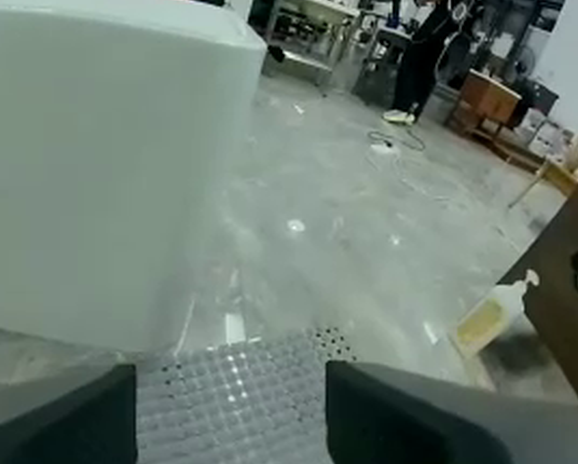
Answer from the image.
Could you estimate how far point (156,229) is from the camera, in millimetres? Somewhere near 392 mm.
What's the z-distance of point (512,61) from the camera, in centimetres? 539.3 cm.
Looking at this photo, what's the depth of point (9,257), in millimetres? I'd estimate 372 mm.
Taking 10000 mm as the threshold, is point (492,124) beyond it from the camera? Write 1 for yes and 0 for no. 0
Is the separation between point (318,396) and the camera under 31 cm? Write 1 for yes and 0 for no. 0
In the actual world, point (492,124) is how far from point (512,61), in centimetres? About 276.7 cm apart.
